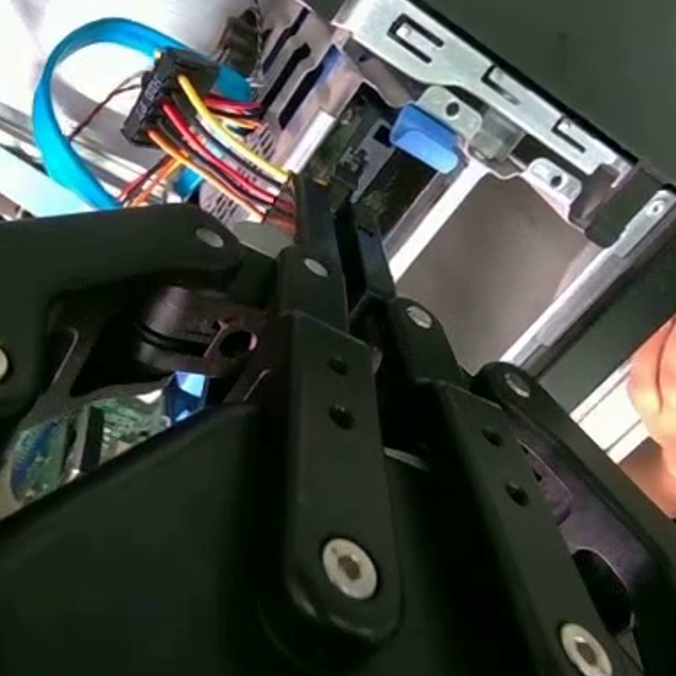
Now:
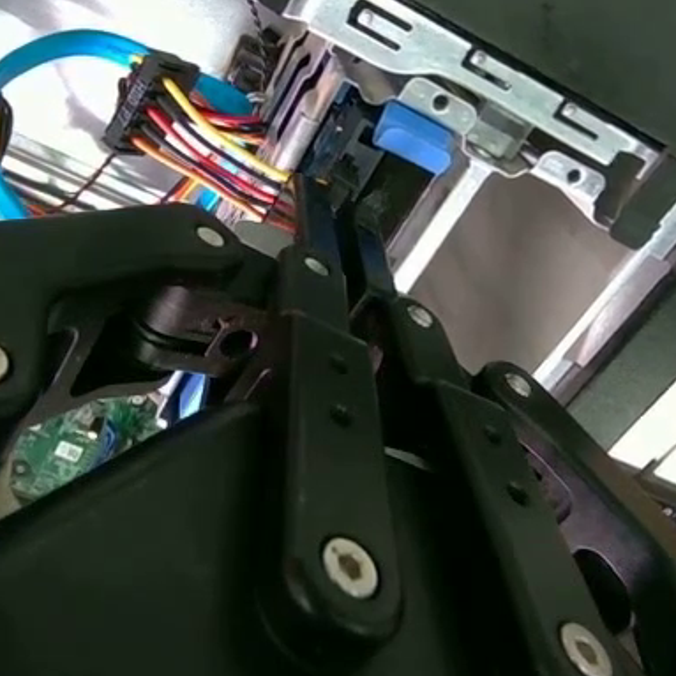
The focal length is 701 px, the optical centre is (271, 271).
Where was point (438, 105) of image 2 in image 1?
[450, 111]
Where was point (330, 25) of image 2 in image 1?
[374, 36]
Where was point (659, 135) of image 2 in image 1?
[633, 150]
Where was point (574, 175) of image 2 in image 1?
[556, 180]
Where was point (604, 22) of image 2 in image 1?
[606, 53]
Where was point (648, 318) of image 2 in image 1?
[609, 307]
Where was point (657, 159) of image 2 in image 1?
[630, 172]
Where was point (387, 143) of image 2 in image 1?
[405, 144]
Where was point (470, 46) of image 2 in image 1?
[491, 64]
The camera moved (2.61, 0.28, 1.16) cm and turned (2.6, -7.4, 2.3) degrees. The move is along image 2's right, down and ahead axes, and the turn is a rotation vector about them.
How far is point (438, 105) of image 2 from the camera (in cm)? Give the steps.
Match in image 1: (450, 111)
Lens distortion: small
Without the rotation = (450, 111) rotated by (-2.6, 7.4, -2.3) degrees = (542, 129)
Shift in x = 542 − 438 = 104 px
Pixels from centre = 542 − 271 = 271 px
Depth = (focal length × move right − pixels from centre × move ahead) ÷ shift = (701 × 2.61 − 271 × 1.16) ÷ 104 = (1829.61 − 314.36) ÷ 104 = 1515.25 ÷ 104 = 14.6 cm
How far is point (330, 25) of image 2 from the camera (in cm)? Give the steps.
Match in image 1: (374, 36)
Lens distortion: small
Without the rotation = (374, 36) rotated by (-2.6, 7.4, -2.3) degrees = (457, 59)
Shift in x = 457 − 330 = 127 px
Pixels from centre = 457 − 271 = 186 px
Depth = (focal length × move right − pixels from centre × move ahead) ÷ shift = (701 × 2.61 − 186 × 1.16) ÷ 127 = (1829.61 − 215.76) ÷ 127 = 1613.85 ÷ 127 = 12.7 cm
